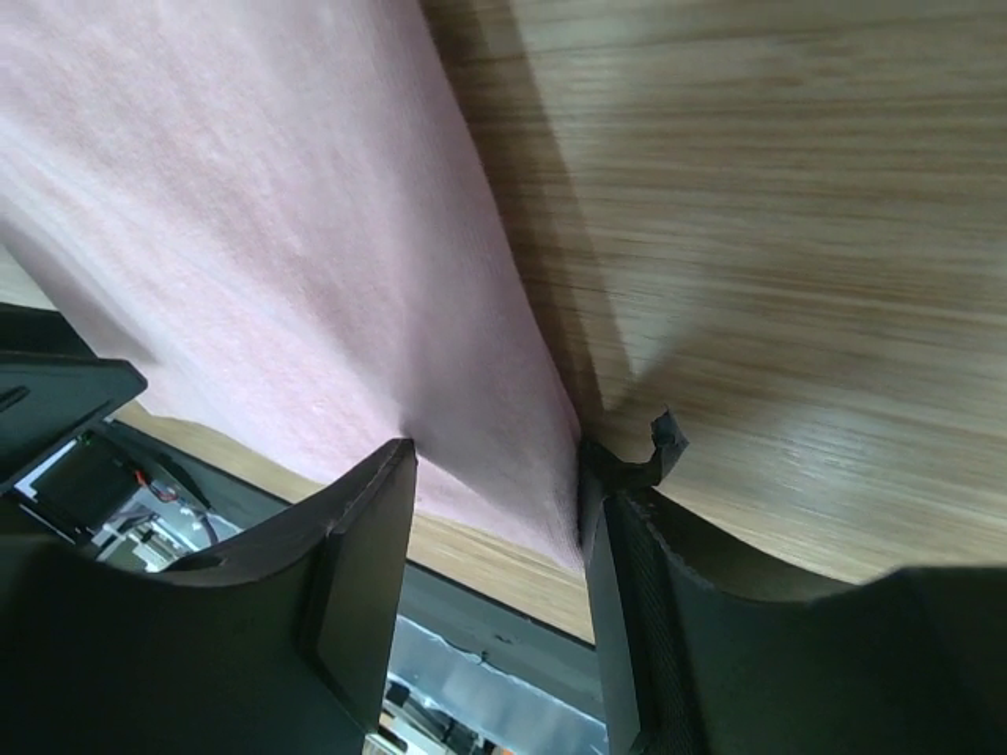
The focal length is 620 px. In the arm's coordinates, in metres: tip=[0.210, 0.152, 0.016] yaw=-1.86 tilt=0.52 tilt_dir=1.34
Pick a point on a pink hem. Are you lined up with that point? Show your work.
Pink hem: at (268, 205)
Spot straight below the gripper: (494, 451)
Gap right in the image ≈ -0.048 m
Gap up in the image ≈ 0.057 m
Image right, in the arm's axes = (cos(yaw), sin(yaw)) = (cos(-1.86), sin(-1.86)) = (-0.285, -0.958)
Image up, in the arm's axes = (-sin(yaw), cos(yaw)) = (0.958, -0.285)
Move = gap right · image right + gap up · image up = -0.048 · (-0.285, -0.958) + 0.057 · (0.958, -0.285) = (0.068, 0.030) m
New position = tip + move = (0.210, 0.152) + (0.068, 0.030) = (0.278, 0.182) m
Length of the move = √(0.068² + 0.030²) = 0.074 m
Lined up (within 0.02 m)? 0.074 ≥ 0.02, so no
